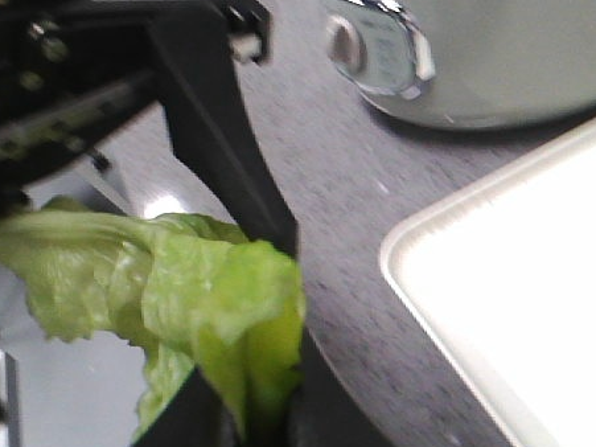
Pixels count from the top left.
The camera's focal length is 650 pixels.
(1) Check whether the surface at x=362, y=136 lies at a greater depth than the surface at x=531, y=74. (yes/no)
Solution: Yes
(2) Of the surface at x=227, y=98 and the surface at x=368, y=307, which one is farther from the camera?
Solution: surface at x=368, y=307
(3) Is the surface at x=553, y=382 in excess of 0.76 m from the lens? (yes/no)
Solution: No
